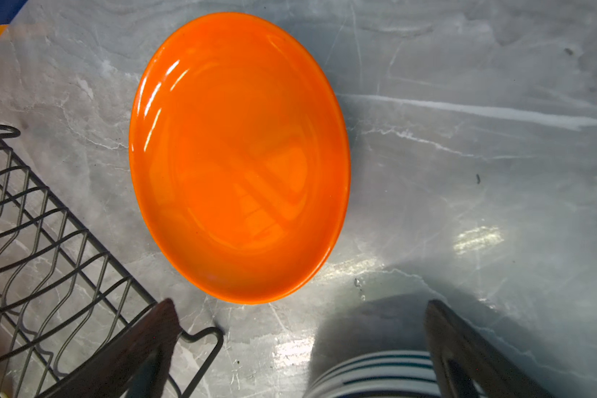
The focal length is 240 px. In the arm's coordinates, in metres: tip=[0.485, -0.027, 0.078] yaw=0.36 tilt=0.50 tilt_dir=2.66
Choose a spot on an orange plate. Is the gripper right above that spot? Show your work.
Orange plate: at (239, 159)
Where the gripper would land: (320, 277)
Gap right in the picture: about -0.058 m
Gap up in the picture: about 0.053 m
Picture right, in the arm's axes = (cos(yaw), sin(yaw)) = (cos(0.36), sin(0.36)) = (0.936, 0.352)
Picture up, in the arm's axes = (-sin(yaw), cos(yaw)) = (-0.352, 0.936)
Move = gap right * picture right + gap up * picture up = -0.058 * (0.936, 0.352) + 0.053 * (-0.352, 0.936) = (-0.073, 0.029) m
Target = tip + move = (0.485, -0.027) + (-0.073, 0.029) = (0.412, 0.002) m
Distance to move = sqrt((-0.073)^2 + 0.029^2) = 0.079 m
Lined up (within 0.02 m)? 0.079 >= 0.02, so no
